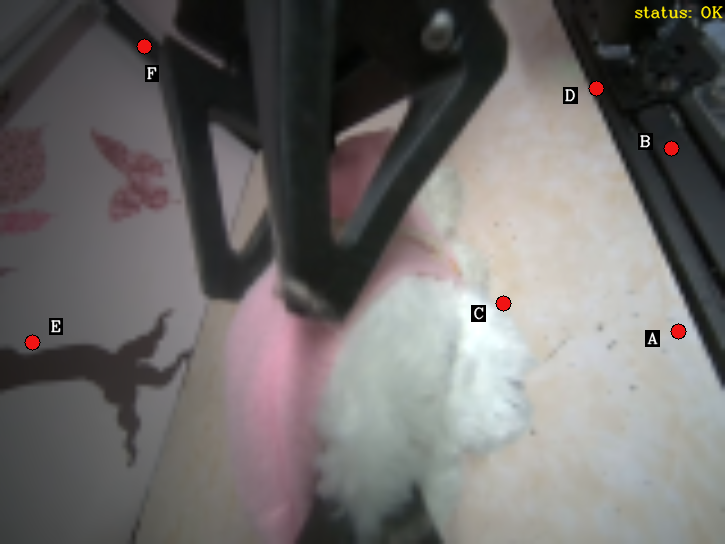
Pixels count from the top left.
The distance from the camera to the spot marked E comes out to 47.4 cm.
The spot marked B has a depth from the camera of 27.0 cm.
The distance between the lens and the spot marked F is 66.7 cm.
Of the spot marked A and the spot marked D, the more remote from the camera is the spot marked D.
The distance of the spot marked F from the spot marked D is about 87.2 cm.
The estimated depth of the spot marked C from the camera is 30.4 cm.
